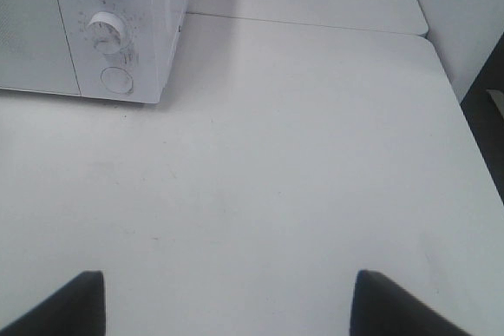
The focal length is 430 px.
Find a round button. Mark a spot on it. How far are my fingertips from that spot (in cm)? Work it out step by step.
Where the fingertips would meet: at (231, 301), depth ≈ 12.0 cm
Round button: at (115, 79), depth ≈ 49.3 cm
Ahead = object depth - fingertip depth = 49.3 - 12.0 = 37.3 cm
Right of the fingertips ≈ -13.0 cm
Down from the fingertips ≈ -15.5 cm
Total distance = √(ahead² + right² + down²) = √(37.3² + (-13.0)² + (-15.5)²) = 42.4 cm
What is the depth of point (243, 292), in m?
0.39
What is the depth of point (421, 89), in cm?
60.4
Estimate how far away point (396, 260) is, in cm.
42.1
